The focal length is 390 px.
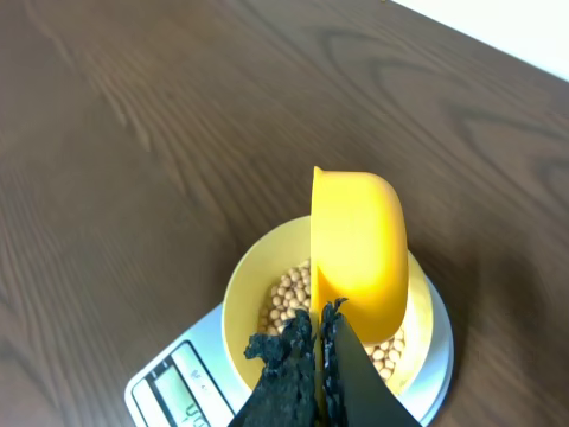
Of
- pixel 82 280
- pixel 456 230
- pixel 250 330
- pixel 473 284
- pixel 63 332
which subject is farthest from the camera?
pixel 82 280

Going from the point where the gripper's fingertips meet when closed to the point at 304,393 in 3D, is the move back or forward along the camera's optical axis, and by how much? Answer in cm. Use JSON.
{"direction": "back", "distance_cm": 2.9}

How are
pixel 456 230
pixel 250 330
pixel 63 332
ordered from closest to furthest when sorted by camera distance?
pixel 250 330 → pixel 456 230 → pixel 63 332

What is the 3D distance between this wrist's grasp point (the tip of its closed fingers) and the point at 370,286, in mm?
34

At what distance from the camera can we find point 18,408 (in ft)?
1.02

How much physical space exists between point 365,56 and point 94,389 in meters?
0.42

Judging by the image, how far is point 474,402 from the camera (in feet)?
0.81

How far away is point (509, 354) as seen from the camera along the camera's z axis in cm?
25.8

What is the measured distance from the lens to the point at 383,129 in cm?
37.6

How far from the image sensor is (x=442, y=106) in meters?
0.38

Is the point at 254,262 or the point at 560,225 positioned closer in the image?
the point at 254,262

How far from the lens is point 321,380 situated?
7.0cm

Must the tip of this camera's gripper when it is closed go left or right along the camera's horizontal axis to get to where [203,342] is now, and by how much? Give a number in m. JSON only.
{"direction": "left", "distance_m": 0.064}

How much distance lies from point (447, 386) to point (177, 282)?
0.23 m

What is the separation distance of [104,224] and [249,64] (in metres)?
0.24

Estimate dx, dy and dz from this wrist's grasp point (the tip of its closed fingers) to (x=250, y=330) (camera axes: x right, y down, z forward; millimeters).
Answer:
(-26, 39, 149)

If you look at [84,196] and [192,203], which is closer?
[192,203]

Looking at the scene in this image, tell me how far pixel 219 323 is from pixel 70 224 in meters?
0.21

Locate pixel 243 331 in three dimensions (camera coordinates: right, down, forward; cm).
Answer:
(-2.4, 7.1, 23.5)

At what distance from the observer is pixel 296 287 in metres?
0.26

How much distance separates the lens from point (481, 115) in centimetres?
36.2

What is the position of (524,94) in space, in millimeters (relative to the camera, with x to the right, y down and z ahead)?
(237, -118, 363)

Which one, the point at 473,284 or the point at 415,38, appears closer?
the point at 473,284

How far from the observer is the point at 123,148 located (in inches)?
16.97

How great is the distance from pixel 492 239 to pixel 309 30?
0.33 meters

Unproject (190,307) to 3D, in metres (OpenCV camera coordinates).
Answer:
(-0.078, 0.078, 0.323)

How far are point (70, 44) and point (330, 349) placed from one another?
0.63 metres
